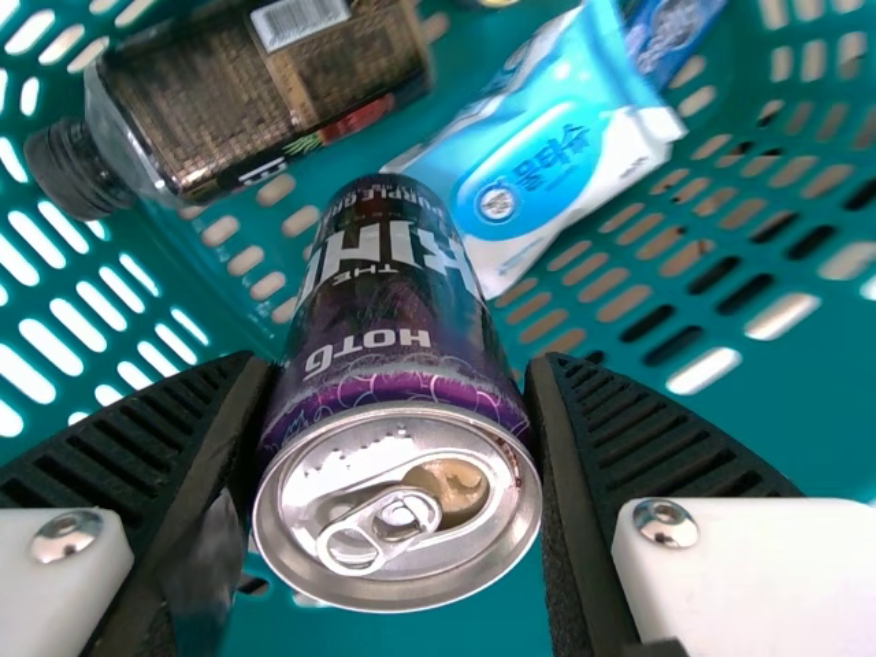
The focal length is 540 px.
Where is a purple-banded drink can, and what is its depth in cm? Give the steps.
Position in the image: (400, 498)
Endpoints: (277, 384), (522, 405)
Size in pixels = sqrt((522 - 277)^2 + (405 - 384)^2) = 246 px
Real size: about 4.8 cm
Depth = focal length * real size / size in pixels = 540 * 4.8 / 246 = 10.5 cm
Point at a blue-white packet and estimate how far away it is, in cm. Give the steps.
Position in the image: (567, 126)
Endpoints: (493, 80), (597, 207)
Size in pixels = sqrt((597 - 493)^2 + (207 - 80)^2) = 164 px
Real size: about 7.7 cm
Depth = focal length * real size / size in pixels = 540 * 7.7 / 164 = 25.4 cm
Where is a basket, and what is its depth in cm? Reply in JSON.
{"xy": [706, 284], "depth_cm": 21.4}
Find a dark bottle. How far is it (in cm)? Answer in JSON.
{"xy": [201, 106], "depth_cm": 19.8}
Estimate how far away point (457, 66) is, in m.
0.267
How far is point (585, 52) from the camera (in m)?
0.228
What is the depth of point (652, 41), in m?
0.257
